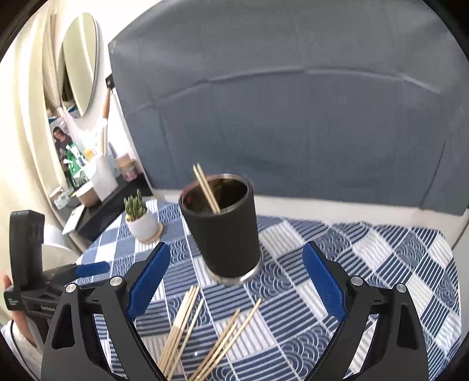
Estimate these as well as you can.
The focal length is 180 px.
To grasp the cup at <225, 231>, what opening width is needed? Roughly is fine.
Answer: Somewhere near 10 centimeters.
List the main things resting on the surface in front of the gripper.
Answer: There is a black cup with sticks in it, several loose wooden sticks and a small green plant in a white pot.
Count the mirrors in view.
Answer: There is one mirror in view.
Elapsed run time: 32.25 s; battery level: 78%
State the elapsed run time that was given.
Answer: The elapsed run time is 32.25 s.
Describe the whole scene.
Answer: A black container holding thin wooden sticks stands on a dark and white patterned cloth, with more sticks lying in front of it and a small potted plant to its left. A large grey panel fills much of the background, with a mirror and a cluttered shelf on the left. Black gripper parts with blue on them reach in from the bottom and left edges.
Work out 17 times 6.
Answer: It is 102.
